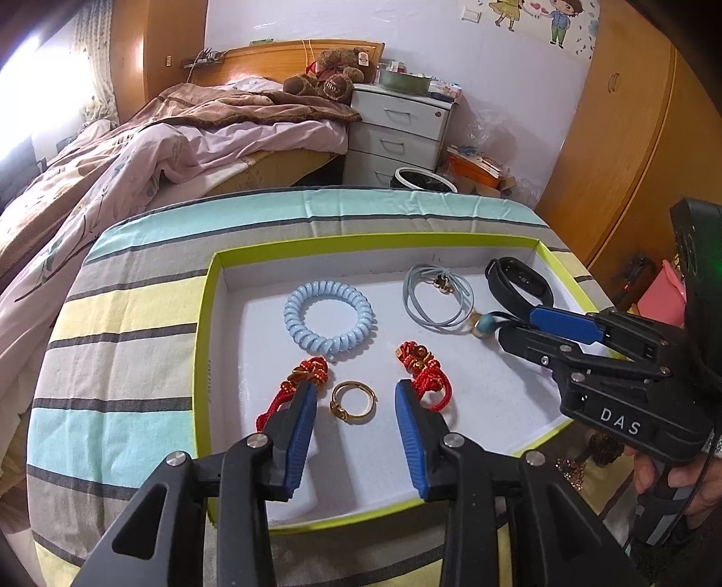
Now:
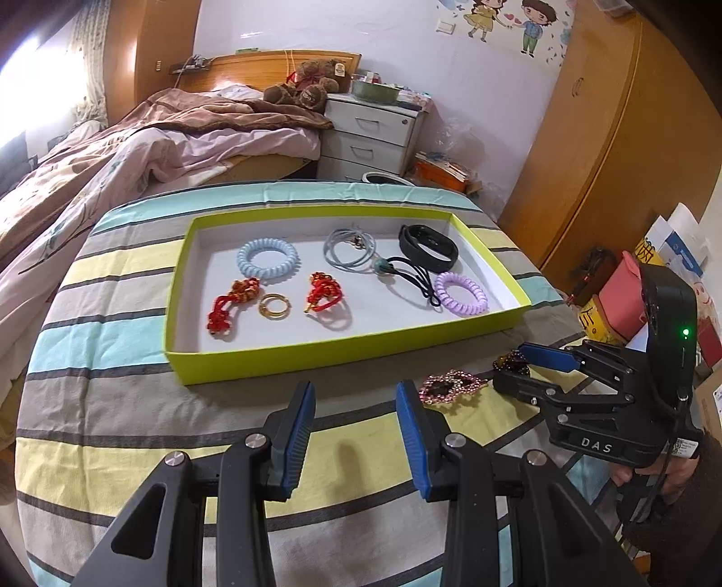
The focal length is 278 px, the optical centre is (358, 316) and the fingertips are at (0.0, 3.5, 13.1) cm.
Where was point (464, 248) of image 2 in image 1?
[554, 287]
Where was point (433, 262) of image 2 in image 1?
[530, 310]
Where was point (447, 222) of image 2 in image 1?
[533, 251]
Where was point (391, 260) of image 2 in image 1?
[493, 316]
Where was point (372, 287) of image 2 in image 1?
[479, 361]
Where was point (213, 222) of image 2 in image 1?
[245, 258]
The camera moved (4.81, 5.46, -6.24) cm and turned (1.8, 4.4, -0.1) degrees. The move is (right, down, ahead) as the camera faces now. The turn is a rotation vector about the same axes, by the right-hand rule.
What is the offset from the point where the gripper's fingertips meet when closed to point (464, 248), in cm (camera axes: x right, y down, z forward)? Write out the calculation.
Same point in image 1: (554, 287)
Lens distortion: too large to triangulate
Depth by eye ≈ 29.1 cm
Right of the camera ≈ 12.0 cm
Down from the camera ≈ -7.6 cm
From the fingertips = (right, down, depth) - fingertips = (12.0, -7.6, 29.1) - (0.0, 3.5, 13.1) = (12.0, -11.1, 16.0) cm
Between the fingers? no
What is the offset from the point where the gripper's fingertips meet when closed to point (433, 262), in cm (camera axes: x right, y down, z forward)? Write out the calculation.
Same point in image 1: (530, 310)
Lens distortion: too large to triangulate
Depth by eye ≈ 25.5 cm
Right of the camera ≈ 7.2 cm
Down from the camera ≈ -5.1 cm
From the fingertips = (right, down, depth) - fingertips = (7.2, -5.1, 25.5) - (0.0, 3.5, 13.1) = (7.2, -8.6, 12.4) cm
Between the fingers? no
